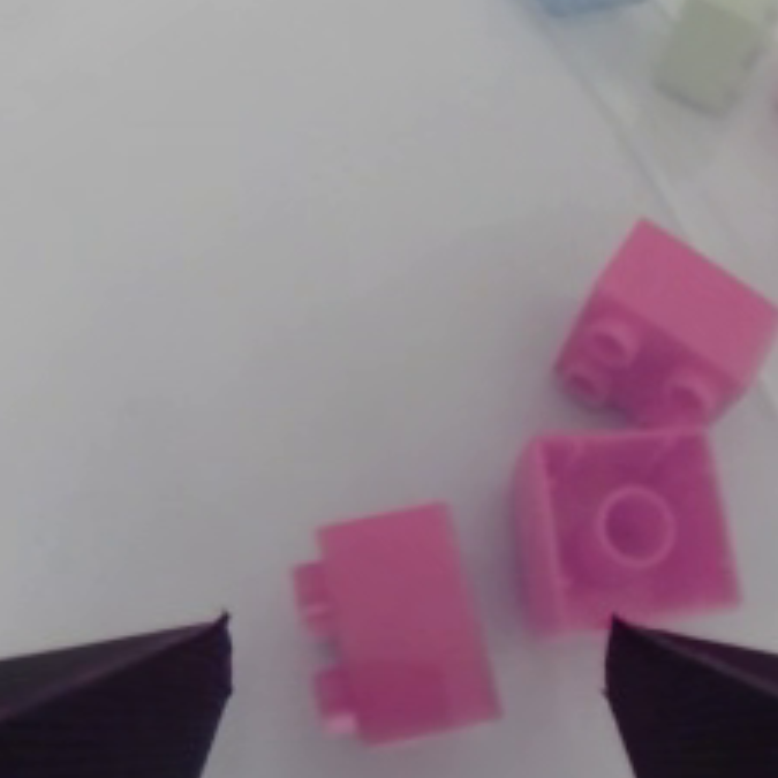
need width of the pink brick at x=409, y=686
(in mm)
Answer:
roughly 20 mm
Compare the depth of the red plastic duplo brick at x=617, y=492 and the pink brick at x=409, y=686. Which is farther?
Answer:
the red plastic duplo brick
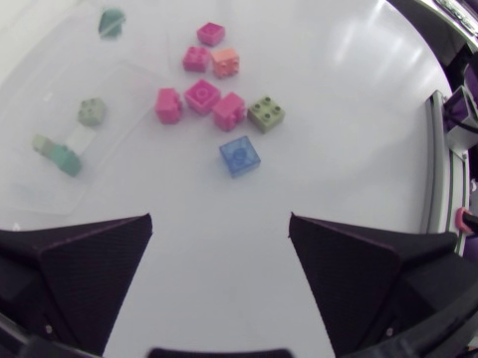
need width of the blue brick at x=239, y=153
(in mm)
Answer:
roughly 32 mm
